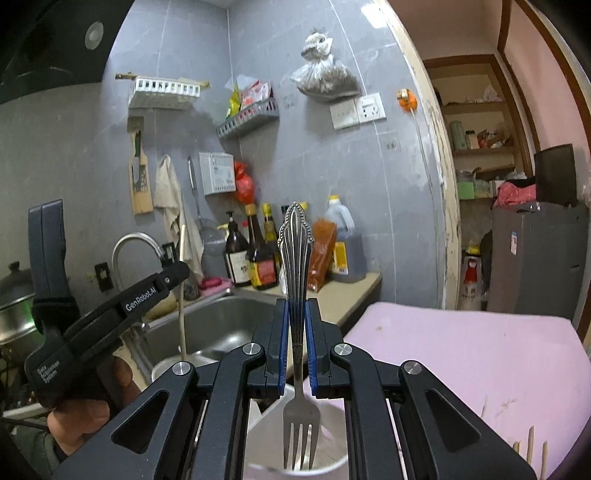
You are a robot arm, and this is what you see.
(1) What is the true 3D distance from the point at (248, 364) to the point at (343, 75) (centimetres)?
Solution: approx. 70.2 cm
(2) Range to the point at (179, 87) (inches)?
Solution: approx. 21.5 in
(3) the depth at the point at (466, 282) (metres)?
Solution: approx. 1.194 m
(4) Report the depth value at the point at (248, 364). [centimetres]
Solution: approx. 7.3 cm
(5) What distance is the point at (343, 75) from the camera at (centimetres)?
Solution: approx. 50.3 cm
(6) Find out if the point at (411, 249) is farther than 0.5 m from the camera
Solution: yes
